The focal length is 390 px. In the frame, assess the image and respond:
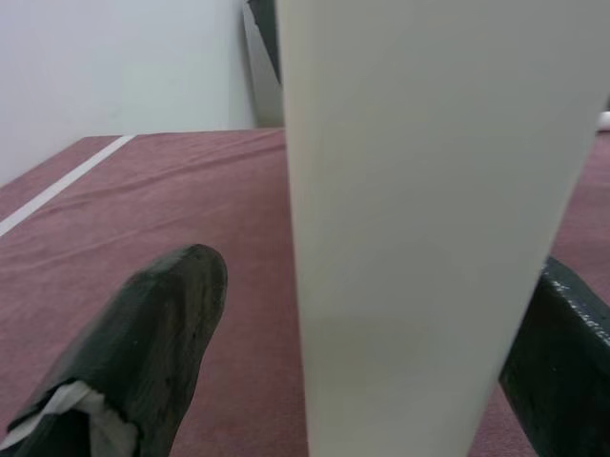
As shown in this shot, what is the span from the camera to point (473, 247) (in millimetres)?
56

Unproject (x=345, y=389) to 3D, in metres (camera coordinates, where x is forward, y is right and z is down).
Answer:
(0.073, 0.006, 0.031)

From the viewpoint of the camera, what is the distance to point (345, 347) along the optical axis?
67mm

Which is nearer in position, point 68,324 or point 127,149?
point 68,324

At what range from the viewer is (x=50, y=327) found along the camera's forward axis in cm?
29.1

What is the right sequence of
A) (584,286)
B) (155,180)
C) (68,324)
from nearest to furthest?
(584,286), (68,324), (155,180)

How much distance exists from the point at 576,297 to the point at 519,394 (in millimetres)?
22

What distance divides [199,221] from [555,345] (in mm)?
381

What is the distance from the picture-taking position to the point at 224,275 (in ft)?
0.321

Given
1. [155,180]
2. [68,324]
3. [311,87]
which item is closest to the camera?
[311,87]

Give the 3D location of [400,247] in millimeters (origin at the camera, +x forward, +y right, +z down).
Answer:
(56, 13, 3)

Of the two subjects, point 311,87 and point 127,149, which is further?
point 127,149

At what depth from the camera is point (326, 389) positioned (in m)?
0.073

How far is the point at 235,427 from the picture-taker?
0.210 meters

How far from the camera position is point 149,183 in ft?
1.669

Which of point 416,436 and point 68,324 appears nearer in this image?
point 416,436

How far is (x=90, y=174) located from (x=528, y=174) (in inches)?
23.86

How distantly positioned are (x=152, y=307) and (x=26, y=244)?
42.6cm

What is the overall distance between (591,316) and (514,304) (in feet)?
0.044

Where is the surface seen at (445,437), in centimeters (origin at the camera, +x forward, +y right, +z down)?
(8.1, 2.8, 4.4)

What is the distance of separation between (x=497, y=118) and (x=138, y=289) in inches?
2.42

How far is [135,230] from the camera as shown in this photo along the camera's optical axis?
0.405 meters

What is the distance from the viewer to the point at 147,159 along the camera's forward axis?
583 mm
